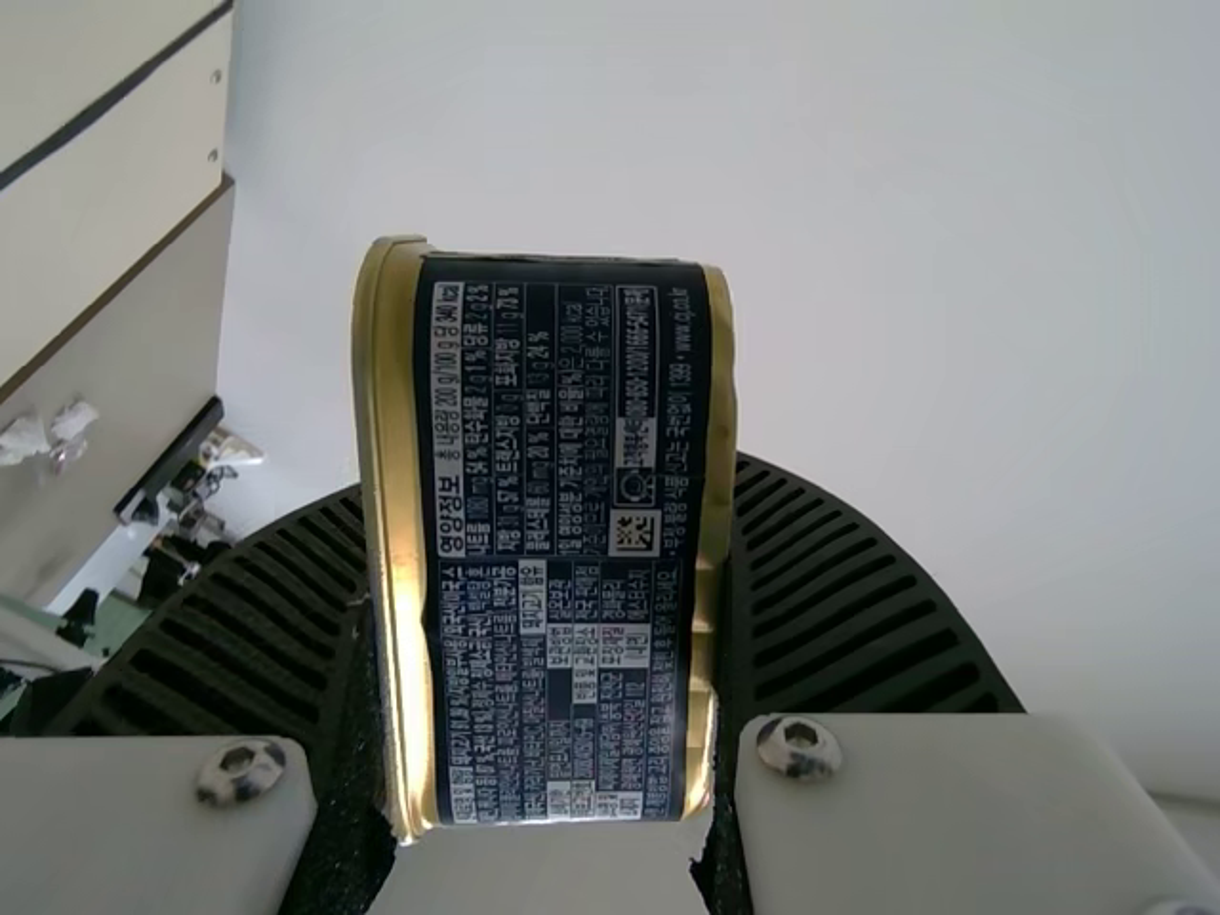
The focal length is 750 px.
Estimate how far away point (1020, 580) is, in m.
0.829
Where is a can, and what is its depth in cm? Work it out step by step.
Pixel: (548, 405)
Opposite edges: (369, 541), (729, 519)
Apparent size = sqrt((729 - 369)**2 + (541 - 519)**2) = 361 px
True size ~ 4.7 cm
Distance from the camera = focal length * true size / apparent size = 750 * 4.7 / 361 = 9.8 cm
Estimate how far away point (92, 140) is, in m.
0.618
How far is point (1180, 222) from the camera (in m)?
0.491
